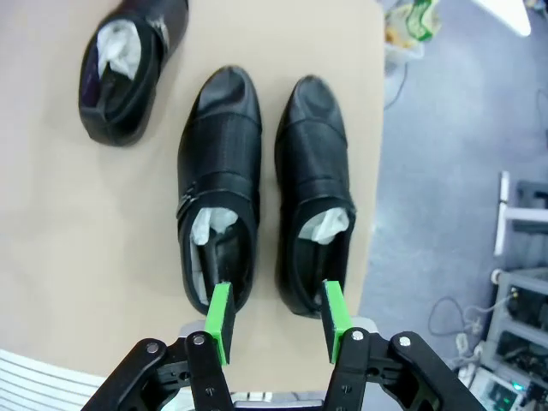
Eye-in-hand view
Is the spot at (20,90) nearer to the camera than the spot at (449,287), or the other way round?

spot at (20,90)

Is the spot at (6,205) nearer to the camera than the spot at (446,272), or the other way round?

spot at (6,205)

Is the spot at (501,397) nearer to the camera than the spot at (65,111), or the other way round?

spot at (65,111)

